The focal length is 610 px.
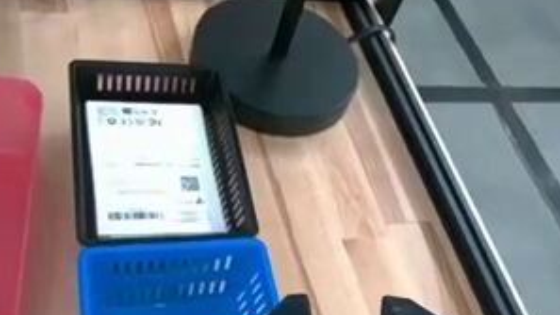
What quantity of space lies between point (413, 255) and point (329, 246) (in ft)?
0.235

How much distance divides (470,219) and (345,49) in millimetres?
196

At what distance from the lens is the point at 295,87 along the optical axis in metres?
0.532

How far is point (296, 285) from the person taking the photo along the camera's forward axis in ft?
1.442

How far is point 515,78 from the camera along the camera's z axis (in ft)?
7.006

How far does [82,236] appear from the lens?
0.361 m

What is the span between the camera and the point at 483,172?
1.792m

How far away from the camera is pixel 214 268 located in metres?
0.391

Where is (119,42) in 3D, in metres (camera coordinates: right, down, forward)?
(-0.138, -0.098, 0.546)

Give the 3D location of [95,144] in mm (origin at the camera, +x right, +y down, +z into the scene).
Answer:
(-124, -8, 421)

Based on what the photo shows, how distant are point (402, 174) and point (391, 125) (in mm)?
57

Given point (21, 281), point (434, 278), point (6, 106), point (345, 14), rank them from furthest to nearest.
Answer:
point (345, 14) → point (434, 278) → point (6, 106) → point (21, 281)

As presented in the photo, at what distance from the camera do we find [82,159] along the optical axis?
0.402 meters

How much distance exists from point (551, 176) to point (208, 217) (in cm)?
168.9

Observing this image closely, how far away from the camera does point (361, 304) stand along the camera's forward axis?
442mm

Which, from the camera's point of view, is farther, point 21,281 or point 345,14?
point 345,14

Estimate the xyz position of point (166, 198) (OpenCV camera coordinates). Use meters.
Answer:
(-0.075, 0.028, 0.409)

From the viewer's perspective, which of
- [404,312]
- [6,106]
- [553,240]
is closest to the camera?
[404,312]

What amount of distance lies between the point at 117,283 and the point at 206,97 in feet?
0.551

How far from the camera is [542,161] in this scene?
1887mm

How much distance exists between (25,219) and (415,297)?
28.5 cm

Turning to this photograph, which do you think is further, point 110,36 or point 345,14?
point 345,14

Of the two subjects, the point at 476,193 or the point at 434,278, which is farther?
the point at 476,193
